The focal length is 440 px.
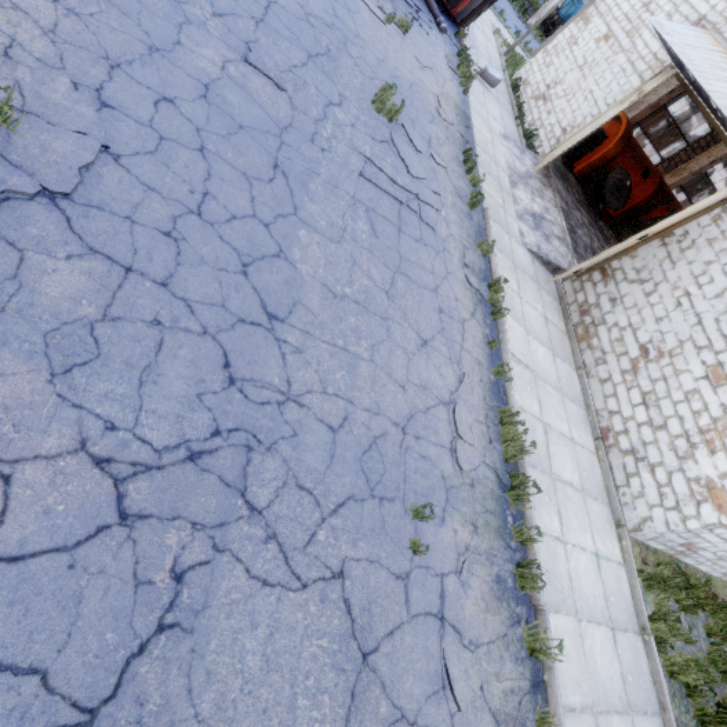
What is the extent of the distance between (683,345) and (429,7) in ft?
43.0

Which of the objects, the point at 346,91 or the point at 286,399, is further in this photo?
the point at 346,91

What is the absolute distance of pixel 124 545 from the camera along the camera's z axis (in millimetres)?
3087

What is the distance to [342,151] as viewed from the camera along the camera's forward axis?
23.0 ft

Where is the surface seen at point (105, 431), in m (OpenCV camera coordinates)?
(-1.91, 0.49, 3.25)

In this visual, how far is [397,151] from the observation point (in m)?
8.22

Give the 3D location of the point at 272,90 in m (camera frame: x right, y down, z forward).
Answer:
(-1.37, -4.09, 6.32)

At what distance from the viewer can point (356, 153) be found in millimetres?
7282

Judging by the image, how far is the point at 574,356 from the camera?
410 inches

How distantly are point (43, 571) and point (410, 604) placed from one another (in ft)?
10.6

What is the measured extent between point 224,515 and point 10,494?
144cm

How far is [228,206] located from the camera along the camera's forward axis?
488cm

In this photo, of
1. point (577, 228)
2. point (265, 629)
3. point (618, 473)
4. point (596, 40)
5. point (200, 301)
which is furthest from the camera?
point (596, 40)

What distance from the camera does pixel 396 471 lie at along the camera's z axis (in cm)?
514

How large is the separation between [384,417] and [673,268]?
861cm

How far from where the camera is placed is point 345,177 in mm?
6771

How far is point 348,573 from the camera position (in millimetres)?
4219

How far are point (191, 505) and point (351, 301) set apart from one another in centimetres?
318

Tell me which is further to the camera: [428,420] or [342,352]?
[428,420]

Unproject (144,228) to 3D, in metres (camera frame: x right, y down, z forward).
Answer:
(-2.08, -1.29, 4.06)

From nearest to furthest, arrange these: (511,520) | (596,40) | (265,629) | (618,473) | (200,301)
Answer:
(265,629) < (200,301) < (511,520) < (618,473) < (596,40)

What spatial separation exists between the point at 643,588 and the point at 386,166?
28.9ft
